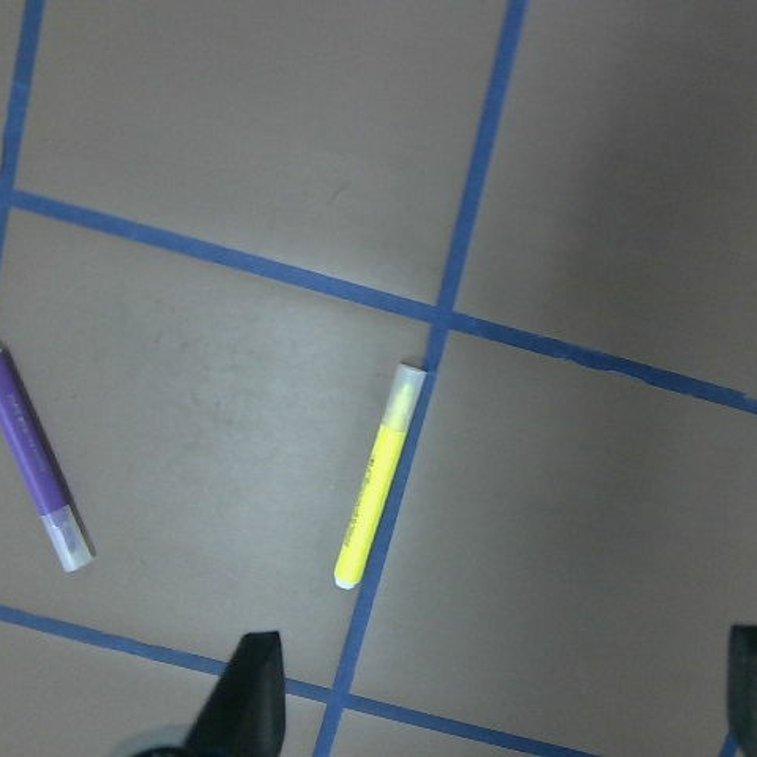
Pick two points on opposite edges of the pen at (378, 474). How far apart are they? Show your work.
Actual span ≈ 13.3 cm
Edge pixels: (343, 588), (412, 368)
Apparent span = √((412 - 343)² + (588 - 368)²) = 231 px
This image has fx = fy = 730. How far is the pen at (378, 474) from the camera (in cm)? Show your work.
Distance = focal length · actual span / apparent span = 730 · 13.3 / 231 = 42.0 cm
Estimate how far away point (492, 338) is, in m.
0.407
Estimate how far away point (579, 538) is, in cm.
42.8
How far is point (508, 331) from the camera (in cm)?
40.6
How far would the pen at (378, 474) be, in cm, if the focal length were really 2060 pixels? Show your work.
Distance = focal length · actual span / apparent span = 2060 · 13.3 / 231 = 118.6 cm
